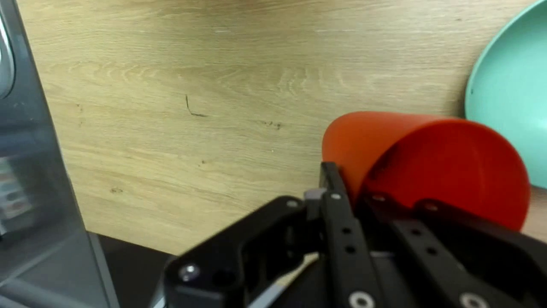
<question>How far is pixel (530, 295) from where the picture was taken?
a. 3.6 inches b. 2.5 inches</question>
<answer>a</answer>
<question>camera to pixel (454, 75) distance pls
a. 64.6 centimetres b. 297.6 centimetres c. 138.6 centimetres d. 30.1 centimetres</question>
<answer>d</answer>
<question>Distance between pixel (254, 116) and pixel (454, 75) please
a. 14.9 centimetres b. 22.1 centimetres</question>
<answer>b</answer>
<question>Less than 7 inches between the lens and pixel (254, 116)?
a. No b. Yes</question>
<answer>a</answer>
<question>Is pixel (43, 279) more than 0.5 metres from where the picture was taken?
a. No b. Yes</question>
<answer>b</answer>
